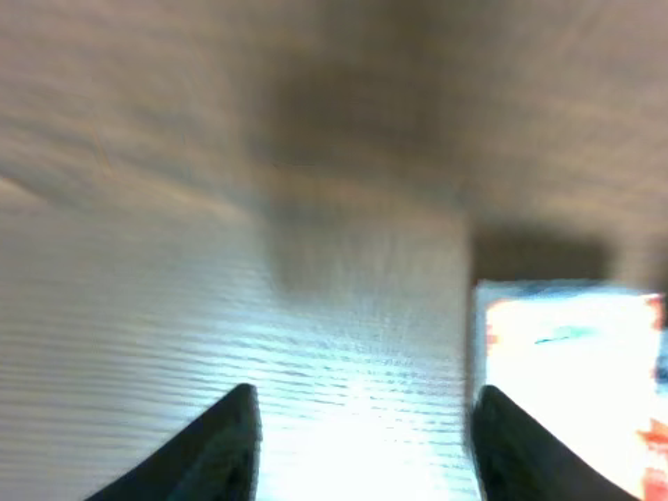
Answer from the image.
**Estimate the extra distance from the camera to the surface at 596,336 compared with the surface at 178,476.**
About 7.5 centimeters.

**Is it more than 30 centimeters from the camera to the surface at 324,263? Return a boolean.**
False

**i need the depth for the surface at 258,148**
About 16.1 centimeters.

